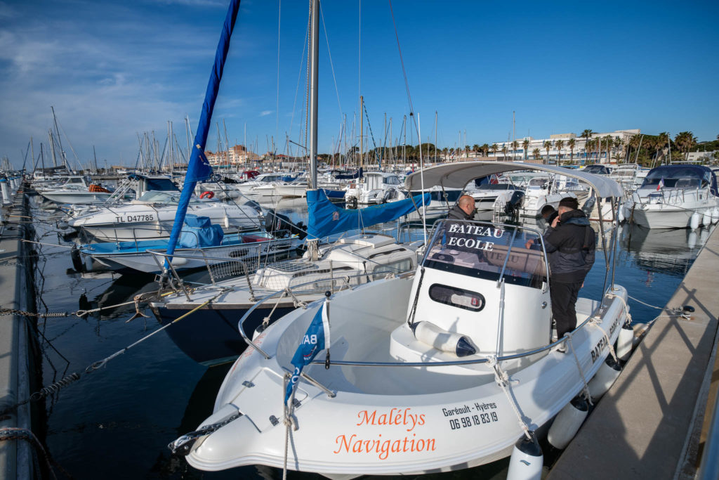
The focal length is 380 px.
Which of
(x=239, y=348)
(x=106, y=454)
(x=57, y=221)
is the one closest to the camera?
(x=106, y=454)

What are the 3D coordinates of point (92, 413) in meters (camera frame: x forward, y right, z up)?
(5.25, -3.74, -2.43)

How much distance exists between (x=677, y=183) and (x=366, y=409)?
24415 millimetres

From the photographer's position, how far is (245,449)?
102 inches

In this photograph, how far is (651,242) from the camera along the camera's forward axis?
1677 cm

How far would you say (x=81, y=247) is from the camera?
11.9 meters

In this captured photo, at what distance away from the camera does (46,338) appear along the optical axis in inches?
307

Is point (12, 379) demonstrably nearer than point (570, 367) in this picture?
No

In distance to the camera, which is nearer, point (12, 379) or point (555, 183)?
point (12, 379)

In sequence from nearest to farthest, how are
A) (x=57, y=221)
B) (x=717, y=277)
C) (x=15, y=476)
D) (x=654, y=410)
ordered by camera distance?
(x=15, y=476), (x=654, y=410), (x=717, y=277), (x=57, y=221)

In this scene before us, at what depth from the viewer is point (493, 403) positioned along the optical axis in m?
2.93

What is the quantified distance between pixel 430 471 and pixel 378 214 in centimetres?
557

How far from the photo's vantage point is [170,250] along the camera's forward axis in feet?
19.7

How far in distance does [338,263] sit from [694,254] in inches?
604

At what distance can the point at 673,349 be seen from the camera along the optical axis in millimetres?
4852

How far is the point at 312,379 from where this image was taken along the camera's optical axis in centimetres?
289

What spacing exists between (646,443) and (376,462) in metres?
2.43

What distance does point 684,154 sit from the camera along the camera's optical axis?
5197 centimetres

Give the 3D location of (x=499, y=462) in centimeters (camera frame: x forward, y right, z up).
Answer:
(399, 149, -237)

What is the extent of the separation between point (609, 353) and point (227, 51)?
23.0 ft

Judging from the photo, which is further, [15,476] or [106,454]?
[106,454]

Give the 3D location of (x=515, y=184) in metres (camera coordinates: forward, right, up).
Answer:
(27.28, 11.31, 4.03)

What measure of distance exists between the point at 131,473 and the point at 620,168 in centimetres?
4186
